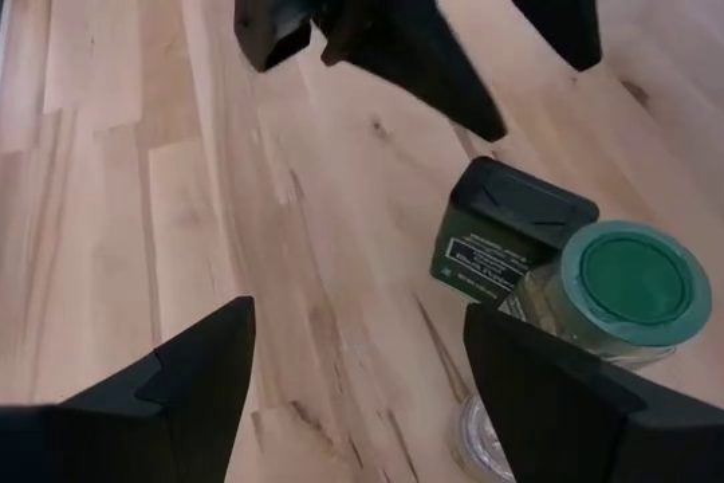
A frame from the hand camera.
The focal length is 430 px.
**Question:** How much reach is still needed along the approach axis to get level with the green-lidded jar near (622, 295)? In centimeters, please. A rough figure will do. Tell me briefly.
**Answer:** 3 centimetres ahead.

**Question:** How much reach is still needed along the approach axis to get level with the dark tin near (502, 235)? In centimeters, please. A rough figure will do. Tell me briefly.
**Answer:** 8 centimetres ahead.

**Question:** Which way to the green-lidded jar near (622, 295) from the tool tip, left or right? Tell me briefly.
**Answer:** That's right.

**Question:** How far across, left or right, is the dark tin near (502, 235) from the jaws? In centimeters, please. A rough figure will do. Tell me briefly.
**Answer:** Estimate: 7 centimetres to the right.

